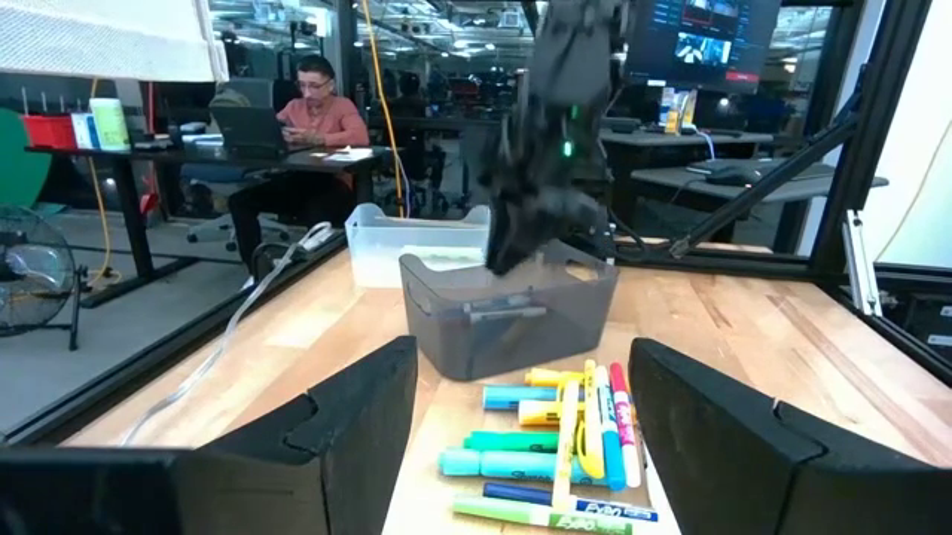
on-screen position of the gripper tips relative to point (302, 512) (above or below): above
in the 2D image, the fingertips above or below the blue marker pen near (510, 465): above
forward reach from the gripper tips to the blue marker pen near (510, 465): 6.1 inches
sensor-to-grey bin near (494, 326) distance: 16.4 inches
